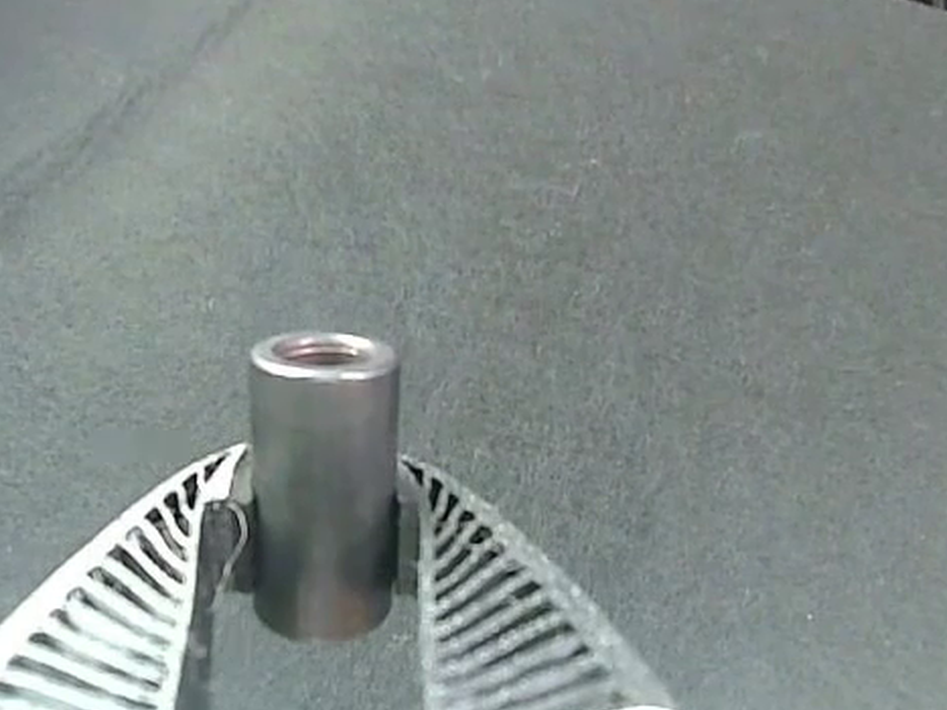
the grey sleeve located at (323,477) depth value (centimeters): 11.6
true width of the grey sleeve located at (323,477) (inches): 0.7
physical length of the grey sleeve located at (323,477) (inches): 1.6
